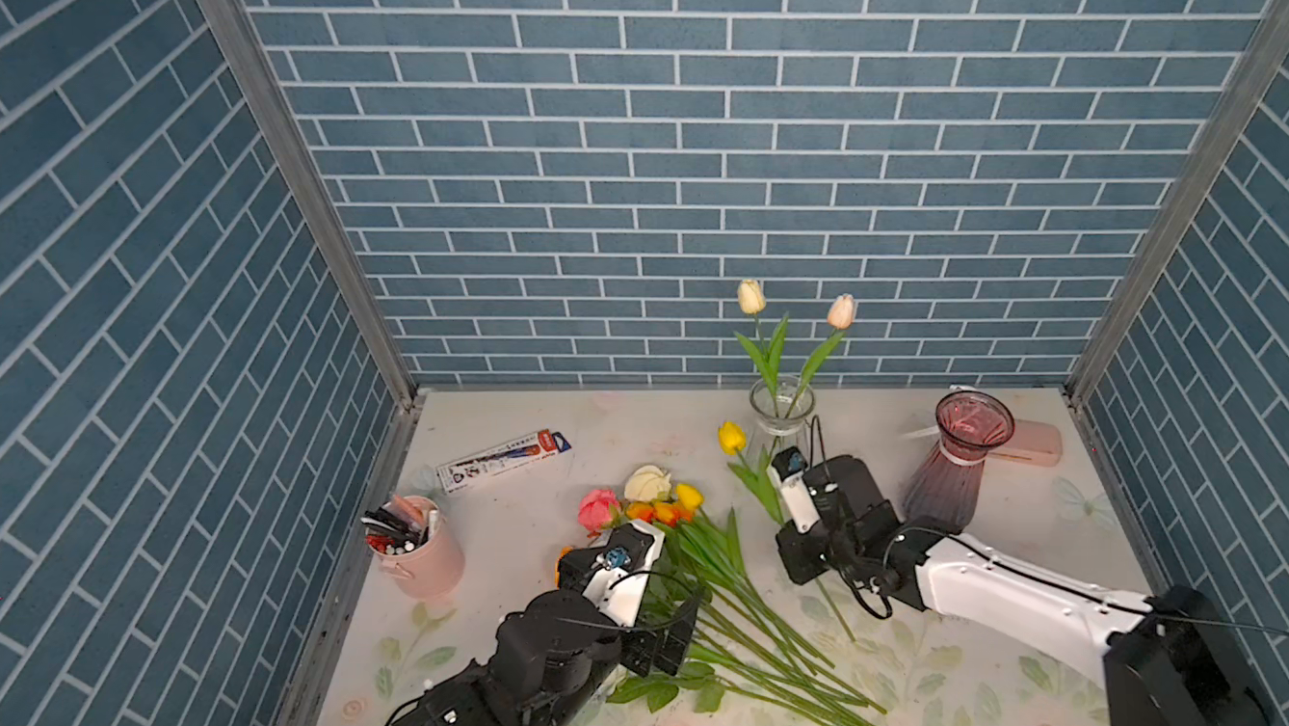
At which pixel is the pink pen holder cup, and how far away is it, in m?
(414, 543), 0.896 m
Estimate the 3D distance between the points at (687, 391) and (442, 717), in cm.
81.0
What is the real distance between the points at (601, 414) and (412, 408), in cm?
33.6
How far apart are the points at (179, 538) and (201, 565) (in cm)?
4.4
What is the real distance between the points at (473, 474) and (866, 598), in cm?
62.0
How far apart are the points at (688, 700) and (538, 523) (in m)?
0.35
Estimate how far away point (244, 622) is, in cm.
85.3
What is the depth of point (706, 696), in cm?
87.2
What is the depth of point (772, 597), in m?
0.98
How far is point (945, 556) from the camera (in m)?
0.62
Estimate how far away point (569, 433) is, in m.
1.17
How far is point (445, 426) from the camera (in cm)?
117.8
